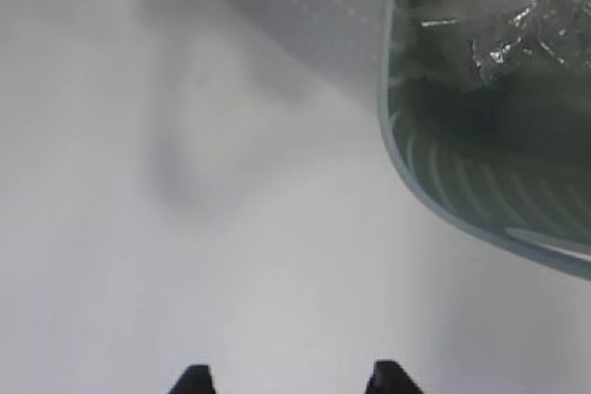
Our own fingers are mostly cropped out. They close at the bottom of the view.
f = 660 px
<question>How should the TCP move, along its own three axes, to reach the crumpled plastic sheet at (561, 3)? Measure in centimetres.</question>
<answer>8.6 centimetres right, 5.5 centimetres up, 11.5 centimetres forward</answer>
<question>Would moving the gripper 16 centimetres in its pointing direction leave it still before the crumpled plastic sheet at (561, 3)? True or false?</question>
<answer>False</answer>
